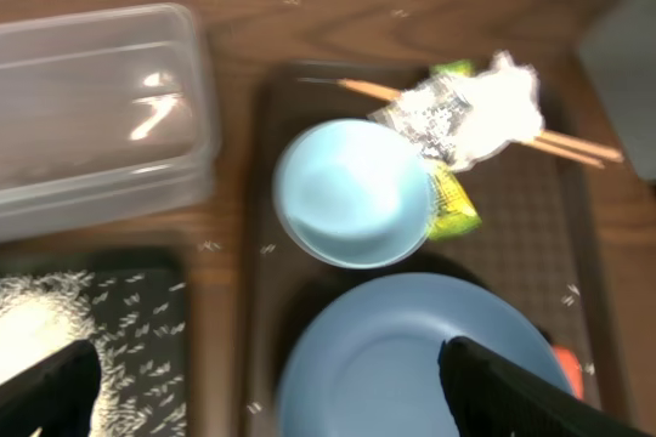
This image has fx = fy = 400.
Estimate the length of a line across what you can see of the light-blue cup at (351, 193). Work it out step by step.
Actual span ≈ 12.3 cm
Edges: (273, 193), (434, 193)
Span in the image = 434 − 273 = 161 px
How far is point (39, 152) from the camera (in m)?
0.354
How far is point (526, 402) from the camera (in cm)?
6.5
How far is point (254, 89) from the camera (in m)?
0.382
